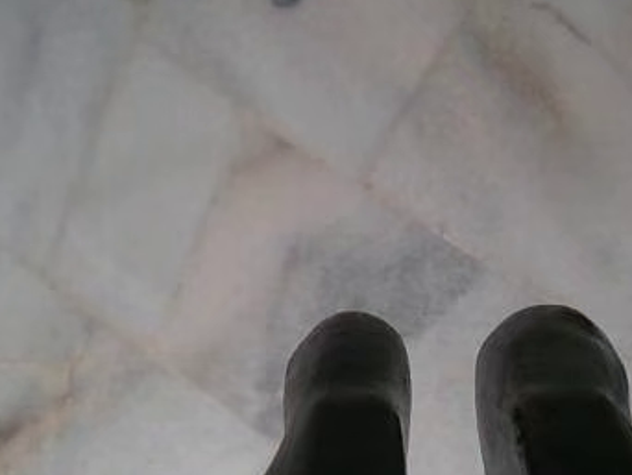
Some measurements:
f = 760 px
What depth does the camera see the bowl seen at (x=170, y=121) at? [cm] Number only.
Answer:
Not in this picture
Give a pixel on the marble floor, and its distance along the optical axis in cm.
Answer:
(x=71, y=244), 75.2 centimeters
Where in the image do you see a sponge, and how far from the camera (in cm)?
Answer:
Sponge not found
